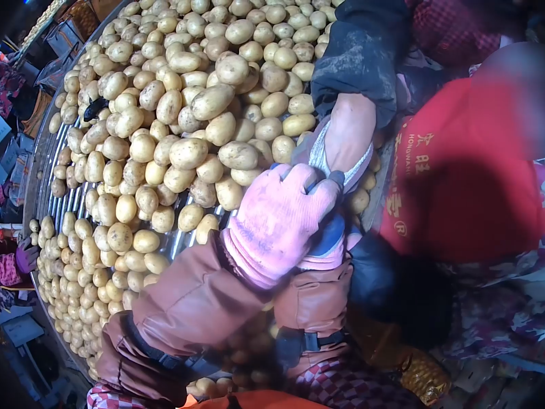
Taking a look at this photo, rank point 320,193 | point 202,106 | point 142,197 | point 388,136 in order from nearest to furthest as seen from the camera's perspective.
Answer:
point 320,193, point 202,106, point 142,197, point 388,136

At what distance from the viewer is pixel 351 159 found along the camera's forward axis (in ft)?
0.711

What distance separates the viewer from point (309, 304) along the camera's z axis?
10.06 inches

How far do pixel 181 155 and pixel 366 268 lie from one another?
0.324 metres

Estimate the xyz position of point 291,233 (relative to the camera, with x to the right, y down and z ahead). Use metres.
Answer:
(0.016, 0.024, 0.171)

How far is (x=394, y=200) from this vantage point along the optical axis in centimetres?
30.5

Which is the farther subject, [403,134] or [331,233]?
[403,134]

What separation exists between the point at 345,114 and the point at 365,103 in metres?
0.028

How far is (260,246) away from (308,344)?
0.210 metres

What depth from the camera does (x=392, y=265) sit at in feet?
0.904

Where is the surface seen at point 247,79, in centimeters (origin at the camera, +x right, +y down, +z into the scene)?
(-4.6, -22.0, 32.3)

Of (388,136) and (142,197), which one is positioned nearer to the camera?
(142,197)

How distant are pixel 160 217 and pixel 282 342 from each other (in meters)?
0.295

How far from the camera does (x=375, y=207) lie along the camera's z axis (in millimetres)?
361

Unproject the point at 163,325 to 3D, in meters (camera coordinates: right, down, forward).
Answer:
(-0.111, 0.122, 0.165)

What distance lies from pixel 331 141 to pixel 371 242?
0.210 m

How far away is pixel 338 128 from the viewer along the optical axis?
20.9 centimetres

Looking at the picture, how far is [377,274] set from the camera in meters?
0.277

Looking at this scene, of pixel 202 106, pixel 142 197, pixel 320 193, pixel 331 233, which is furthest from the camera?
pixel 142 197

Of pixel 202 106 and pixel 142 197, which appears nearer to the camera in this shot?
pixel 202 106

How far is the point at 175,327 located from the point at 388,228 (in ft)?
1.166

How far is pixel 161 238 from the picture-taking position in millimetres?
383

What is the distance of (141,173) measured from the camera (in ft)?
1.053
